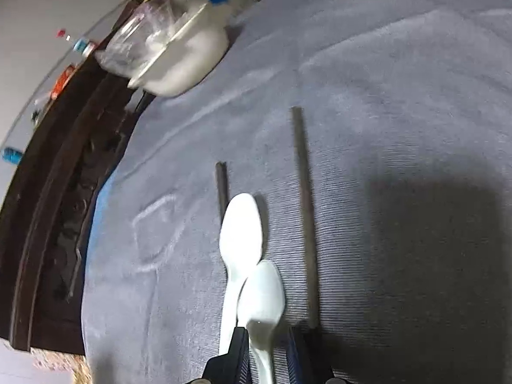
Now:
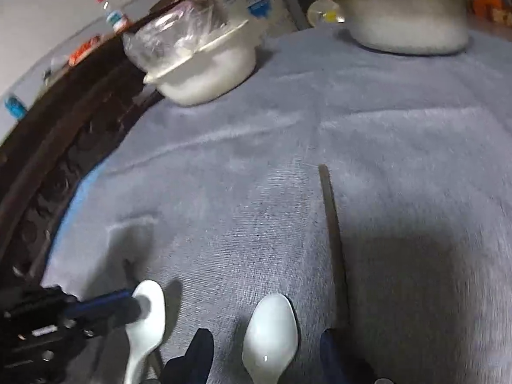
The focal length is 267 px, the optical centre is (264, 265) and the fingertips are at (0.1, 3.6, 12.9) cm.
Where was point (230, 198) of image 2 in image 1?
[236, 152]
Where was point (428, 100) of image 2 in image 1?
[392, 17]
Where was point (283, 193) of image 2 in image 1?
[281, 130]
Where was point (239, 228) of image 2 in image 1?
[250, 172]
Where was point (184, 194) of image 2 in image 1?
[194, 165]
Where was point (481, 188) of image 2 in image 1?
[464, 71]
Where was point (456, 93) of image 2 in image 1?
[416, 5]
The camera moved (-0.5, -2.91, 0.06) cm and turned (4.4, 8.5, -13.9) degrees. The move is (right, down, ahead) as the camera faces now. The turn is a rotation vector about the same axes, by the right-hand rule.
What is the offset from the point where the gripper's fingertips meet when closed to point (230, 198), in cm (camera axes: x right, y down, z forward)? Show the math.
Same point in image 1: (236, 152)
Lens distortion: too large to triangulate
Estimated depth ≈ 19.4 cm
Right of the camera = (x - centre x) * depth / focal length = (230 - 264) * 19.4 / 267 = -2.5 cm
Down from the camera = (y - centre y) * depth / focal length = (198 - 265) * 19.4 / 267 = -4.9 cm
Offset = (right, down, depth) - fingertips = (-2.5, -4.9, 19.4) - (0.1, 3.6, 12.9) = (-2.6, -8.5, 6.5) cm
If I closed now, would that point be between the fingertips? no
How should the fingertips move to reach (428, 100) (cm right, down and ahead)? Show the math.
Same point in image 1: (392, 17)
Lens distortion: too large to triangulate
Estimated depth ≈ 15.8 cm
Right of the camera ≈ 13.7 cm
Down from the camera ≈ -13.7 cm
Offset = (right, down, depth) - fingertips = (13.7, -13.7, 15.8) - (0.1, 3.6, 12.9) = (13.6, -17.3, 2.9) cm
If I closed now, would that point be between the fingertips? no
